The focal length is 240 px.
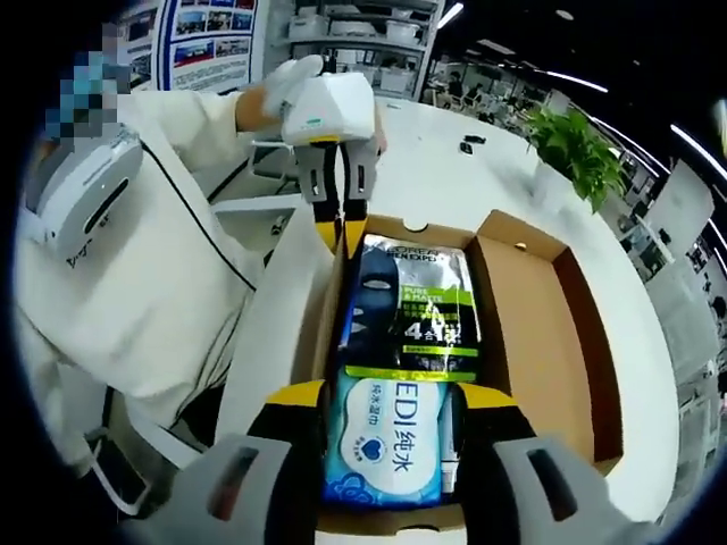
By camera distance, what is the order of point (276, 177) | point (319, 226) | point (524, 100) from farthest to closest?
point (524, 100)
point (276, 177)
point (319, 226)

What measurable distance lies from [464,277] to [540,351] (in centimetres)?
11.6

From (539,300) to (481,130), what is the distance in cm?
132.3

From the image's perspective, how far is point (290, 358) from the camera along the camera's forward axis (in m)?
0.24

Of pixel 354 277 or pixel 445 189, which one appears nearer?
pixel 354 277

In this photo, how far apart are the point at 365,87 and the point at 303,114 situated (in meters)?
0.06

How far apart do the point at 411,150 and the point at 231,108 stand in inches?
20.40

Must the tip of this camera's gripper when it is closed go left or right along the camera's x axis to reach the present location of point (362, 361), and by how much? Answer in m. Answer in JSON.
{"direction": "left", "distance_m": 0.028}

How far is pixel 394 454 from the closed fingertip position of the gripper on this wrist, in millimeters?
76

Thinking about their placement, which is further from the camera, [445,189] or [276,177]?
[276,177]

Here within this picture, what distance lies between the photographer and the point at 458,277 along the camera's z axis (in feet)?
0.83

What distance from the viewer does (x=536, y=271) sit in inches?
10.66

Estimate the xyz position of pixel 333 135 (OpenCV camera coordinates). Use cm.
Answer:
(-3.4, -9.7, 14.1)

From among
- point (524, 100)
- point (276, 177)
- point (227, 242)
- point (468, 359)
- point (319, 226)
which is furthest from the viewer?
point (524, 100)

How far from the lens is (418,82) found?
1618 millimetres

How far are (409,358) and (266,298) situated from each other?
194 mm

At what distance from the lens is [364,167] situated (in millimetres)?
210

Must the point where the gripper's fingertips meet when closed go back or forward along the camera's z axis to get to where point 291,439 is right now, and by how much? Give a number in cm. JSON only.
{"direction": "back", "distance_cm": 6.9}

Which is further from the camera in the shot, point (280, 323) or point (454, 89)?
point (454, 89)

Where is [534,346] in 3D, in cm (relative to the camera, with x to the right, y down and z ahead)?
(14.6, 6.8, 19.1)

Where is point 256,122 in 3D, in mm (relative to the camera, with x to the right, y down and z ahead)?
(-207, -251, 288)

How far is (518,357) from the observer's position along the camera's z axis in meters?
0.18

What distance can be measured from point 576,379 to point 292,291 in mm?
363

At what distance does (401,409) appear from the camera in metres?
0.16

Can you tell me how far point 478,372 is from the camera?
193 millimetres

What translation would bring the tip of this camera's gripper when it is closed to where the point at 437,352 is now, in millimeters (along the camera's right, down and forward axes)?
(36, 10, 68)

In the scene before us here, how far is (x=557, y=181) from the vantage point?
1.700 feet
